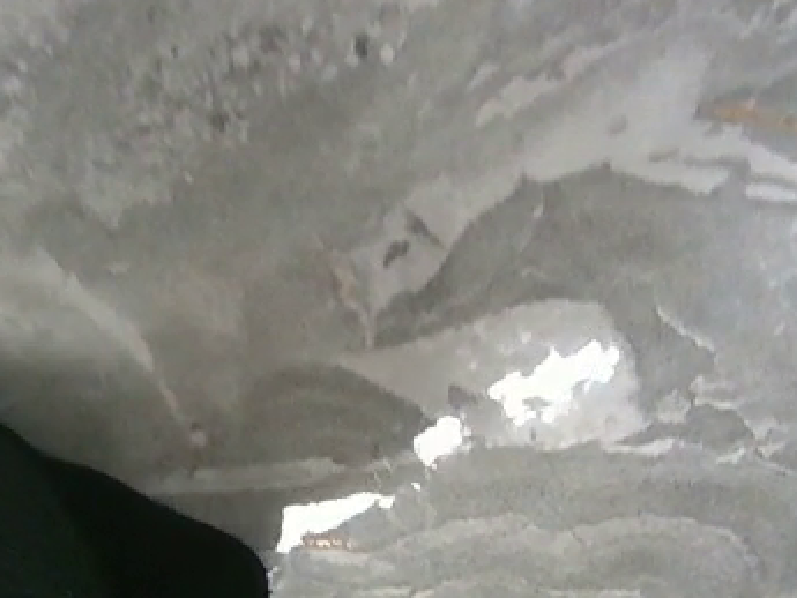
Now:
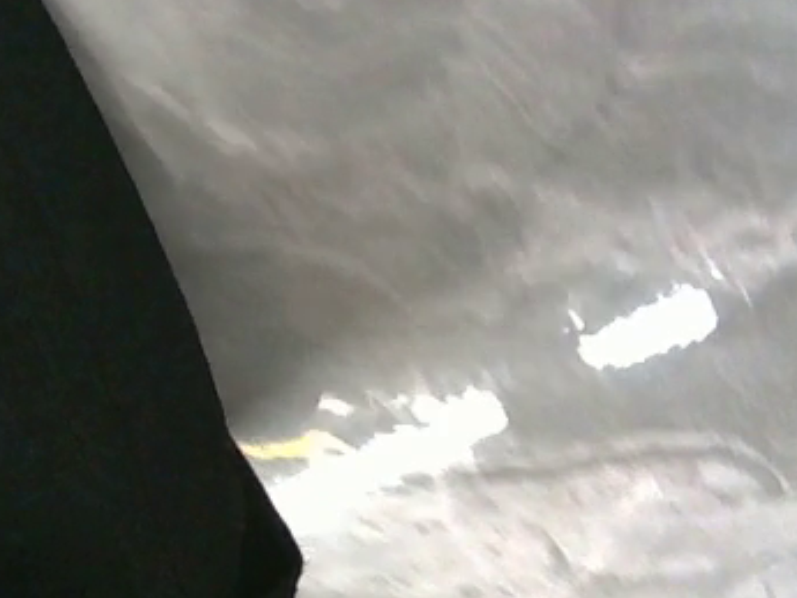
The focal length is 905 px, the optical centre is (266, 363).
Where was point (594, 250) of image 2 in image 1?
out of view
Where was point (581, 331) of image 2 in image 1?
out of view
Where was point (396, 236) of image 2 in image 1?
out of view
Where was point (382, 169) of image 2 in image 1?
out of view
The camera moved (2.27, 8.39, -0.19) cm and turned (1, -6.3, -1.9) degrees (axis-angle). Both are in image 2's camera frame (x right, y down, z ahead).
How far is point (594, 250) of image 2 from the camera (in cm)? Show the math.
Match in image 1: out of view, so can't triangulate
Depth by eye ~ 12.7 cm
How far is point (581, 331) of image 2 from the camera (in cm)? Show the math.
Match in image 1: out of view, so can't triangulate
Depth by eye ~ 13.1 cm
